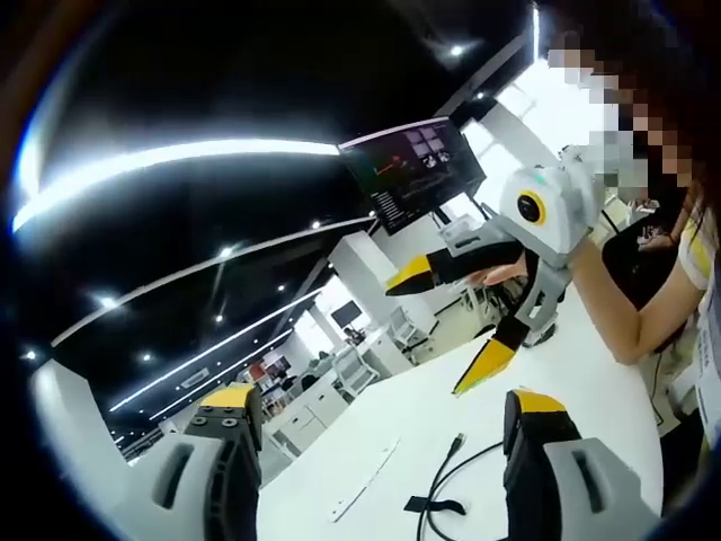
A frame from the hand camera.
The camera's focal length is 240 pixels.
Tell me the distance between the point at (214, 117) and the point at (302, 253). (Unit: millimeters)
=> 3329 millimeters
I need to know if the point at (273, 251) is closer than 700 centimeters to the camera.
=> yes
